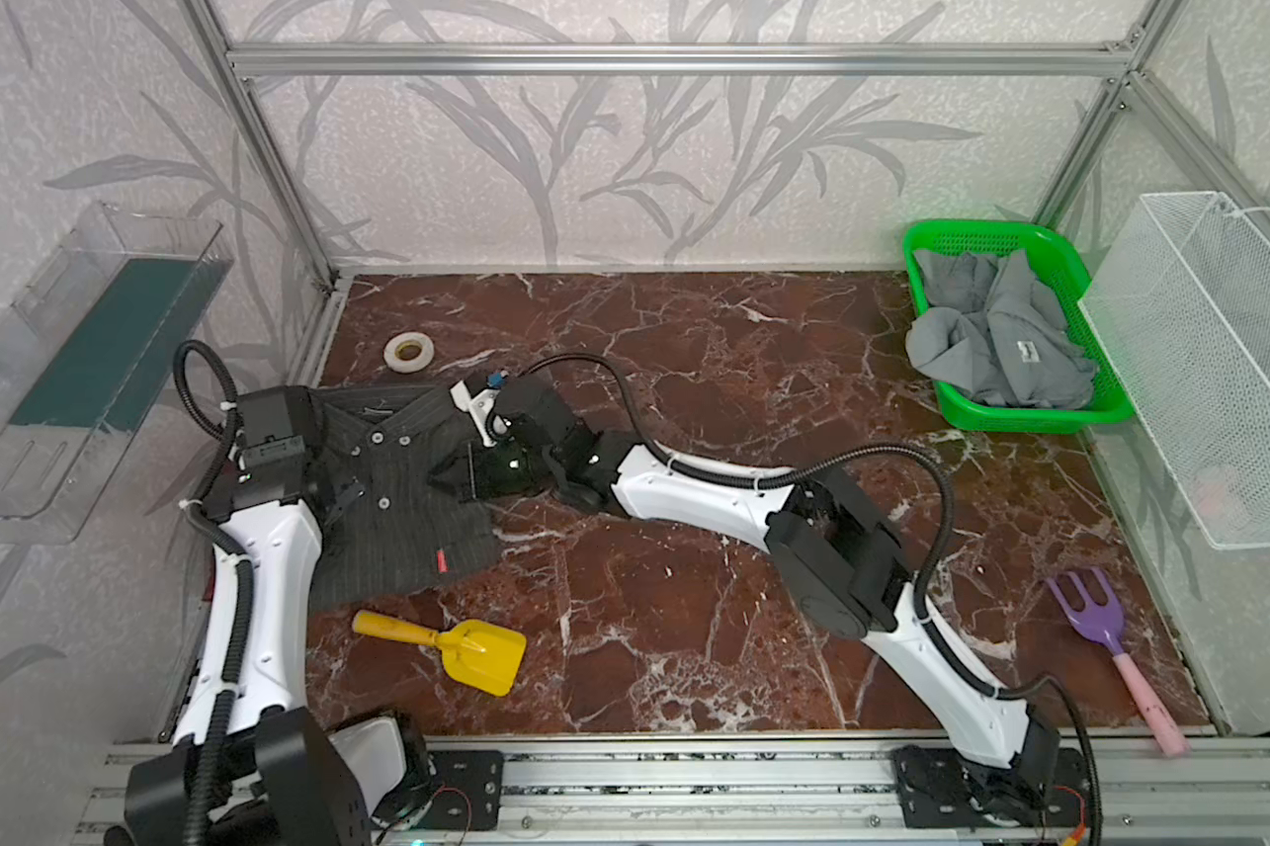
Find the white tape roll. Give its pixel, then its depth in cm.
(411, 351), 113.2 cm
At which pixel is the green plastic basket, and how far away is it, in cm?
(1008, 340), 104.8 cm
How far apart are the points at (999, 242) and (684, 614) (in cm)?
79.4
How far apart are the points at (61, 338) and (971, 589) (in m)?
1.045
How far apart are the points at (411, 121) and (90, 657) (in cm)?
76.0
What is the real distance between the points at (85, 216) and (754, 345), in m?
0.869
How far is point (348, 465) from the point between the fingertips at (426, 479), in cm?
9.1
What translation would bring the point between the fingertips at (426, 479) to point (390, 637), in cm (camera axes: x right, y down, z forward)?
-3.6, 18.1, -1.8
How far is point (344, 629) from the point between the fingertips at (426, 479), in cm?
20.3
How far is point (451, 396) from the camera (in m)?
0.853
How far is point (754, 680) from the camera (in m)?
0.830
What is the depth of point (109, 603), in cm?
79.1
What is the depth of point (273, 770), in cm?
39.4
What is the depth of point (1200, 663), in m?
0.888
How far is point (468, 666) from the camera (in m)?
0.821
